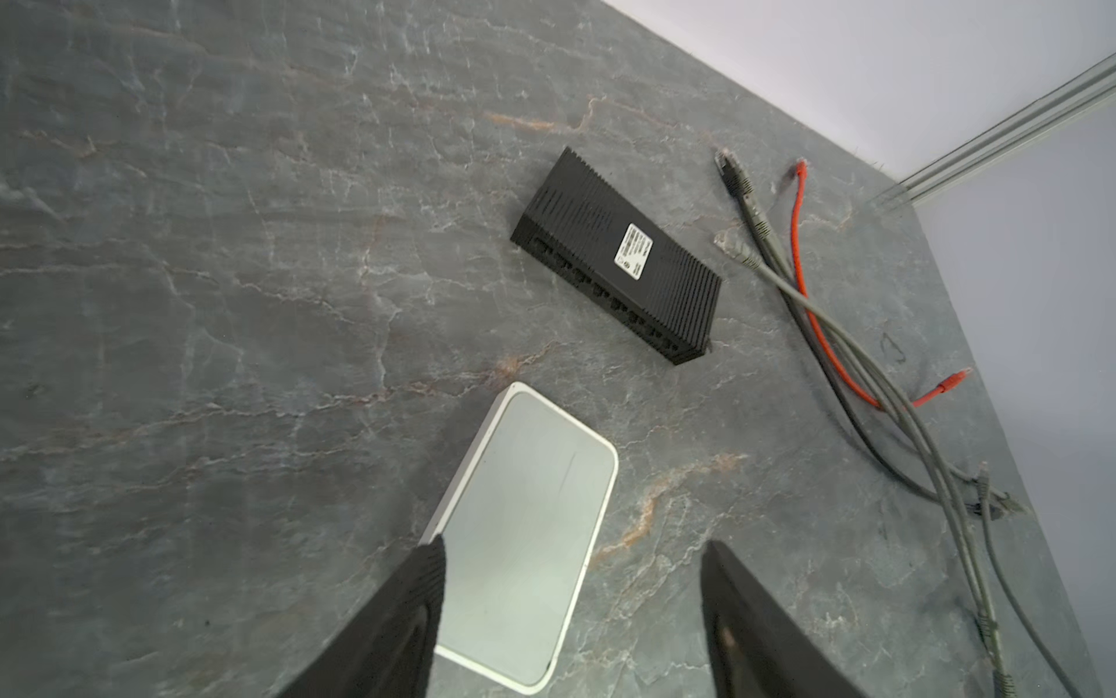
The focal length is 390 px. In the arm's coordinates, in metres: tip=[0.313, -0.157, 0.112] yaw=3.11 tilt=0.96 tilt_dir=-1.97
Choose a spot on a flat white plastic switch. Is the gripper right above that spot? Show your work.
Flat white plastic switch: pixel (525, 531)
Going straight down, the gripper lands at: (468, 552)
Error right in the picture ≈ 0.025 m
Error up in the picture ≈ 0.008 m
Picture right, in the arm's axes = (cos(yaw), sin(yaw)) = (cos(3.11), sin(3.11)) = (-1.000, 0.032)
Picture up, in the arm's axes = (-sin(yaw), cos(yaw)) = (-0.032, -1.000)
Move = error right * picture right + error up * picture up = 0.025 * (-1.000, 0.032) + 0.008 * (-0.032, -1.000) = (-0.025, -0.007) m
New position = tip + move = (0.313, -0.157) + (-0.025, -0.007) = (0.288, -0.164) m
Distance to move = sqrt((-0.025)^2 + (-0.007)^2) = 0.026 m
Lined up (within 0.02 m)? 0.026 >= 0.02, so no
